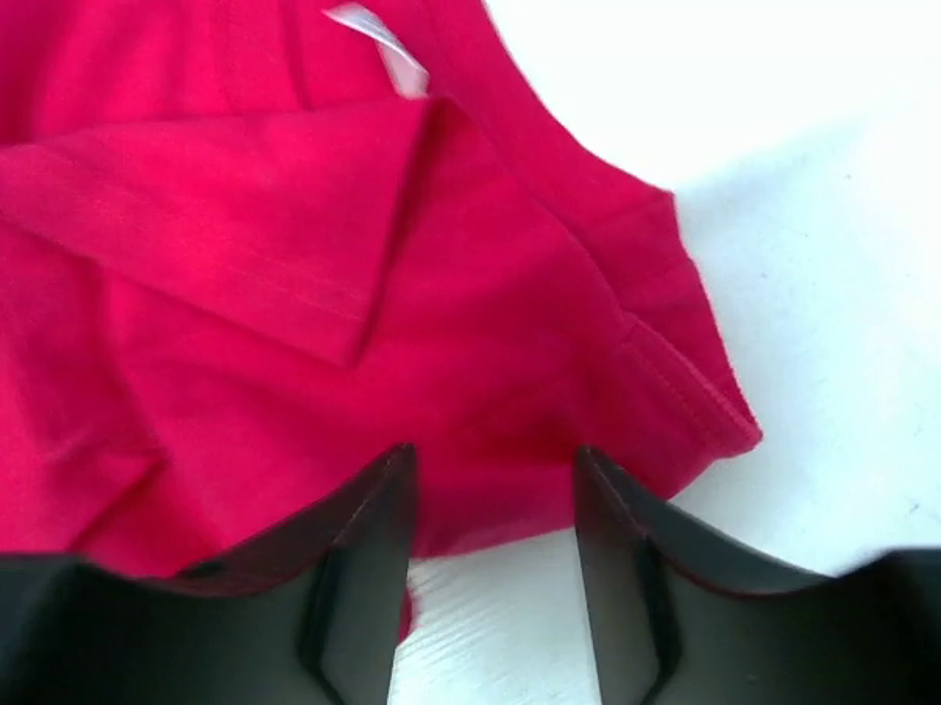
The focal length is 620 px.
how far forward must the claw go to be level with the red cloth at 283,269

0.053 meters.

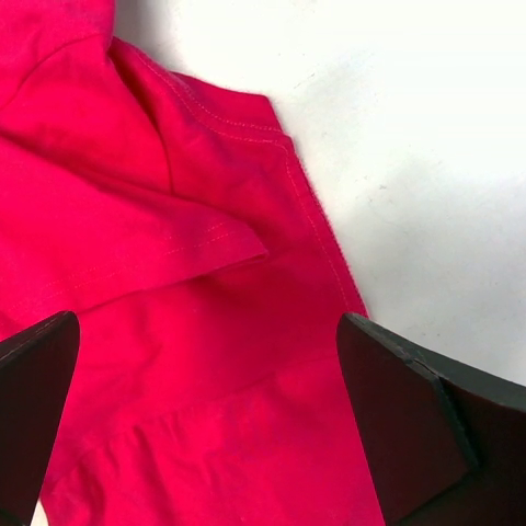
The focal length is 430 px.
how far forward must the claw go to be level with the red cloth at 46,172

0.103 meters.

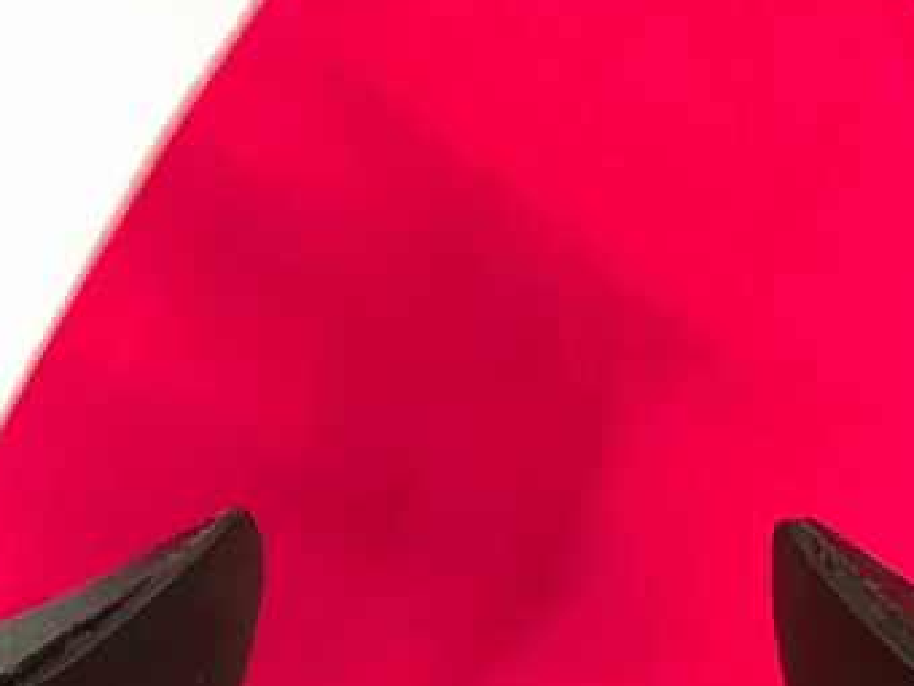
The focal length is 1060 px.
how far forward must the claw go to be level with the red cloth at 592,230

0.089 meters.

